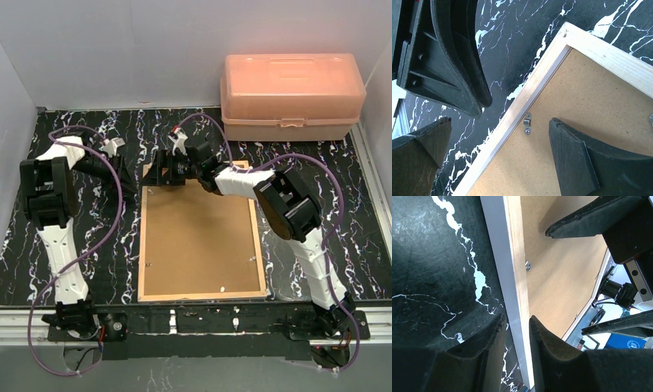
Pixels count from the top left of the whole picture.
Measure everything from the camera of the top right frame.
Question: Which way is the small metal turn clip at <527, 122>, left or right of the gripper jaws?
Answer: Looks like right.

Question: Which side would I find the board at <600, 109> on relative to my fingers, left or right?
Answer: Right, that's it.

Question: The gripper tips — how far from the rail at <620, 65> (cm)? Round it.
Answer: About 10 centimetres from the rail at <620, 65>.

